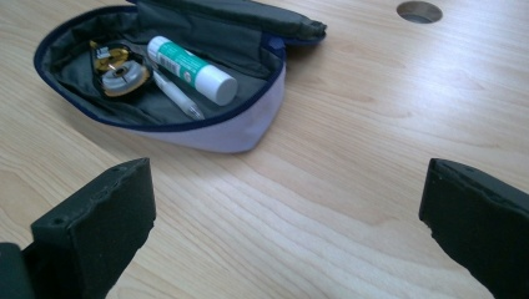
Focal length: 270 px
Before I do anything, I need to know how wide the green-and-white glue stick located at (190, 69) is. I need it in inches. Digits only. 1
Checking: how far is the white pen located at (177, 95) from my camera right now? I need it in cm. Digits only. 23
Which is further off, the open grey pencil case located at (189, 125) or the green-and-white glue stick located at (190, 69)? green-and-white glue stick
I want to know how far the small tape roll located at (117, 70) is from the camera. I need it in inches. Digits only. 9
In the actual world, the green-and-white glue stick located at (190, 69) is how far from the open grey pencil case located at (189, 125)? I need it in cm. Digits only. 7
